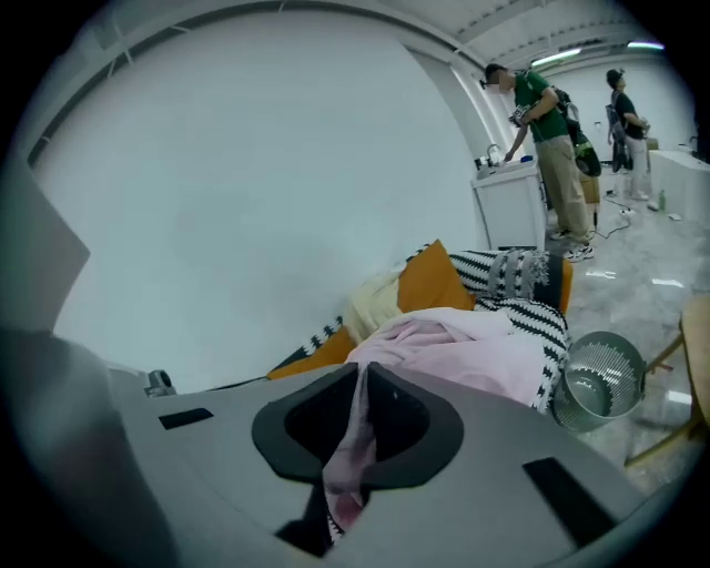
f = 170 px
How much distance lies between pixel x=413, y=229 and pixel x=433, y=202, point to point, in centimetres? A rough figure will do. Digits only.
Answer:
25
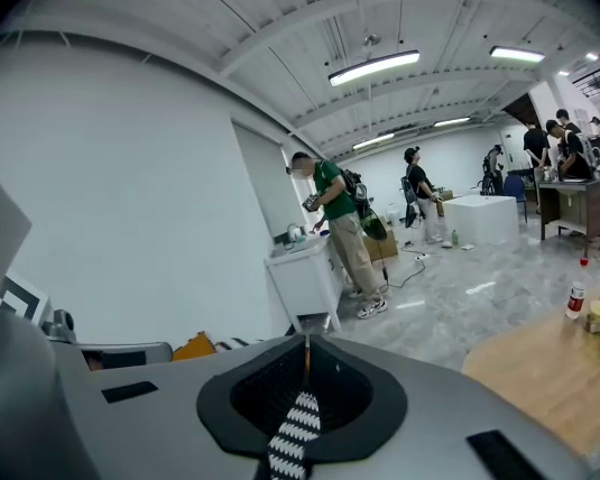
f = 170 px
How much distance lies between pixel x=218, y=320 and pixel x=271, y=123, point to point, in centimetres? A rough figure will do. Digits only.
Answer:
288
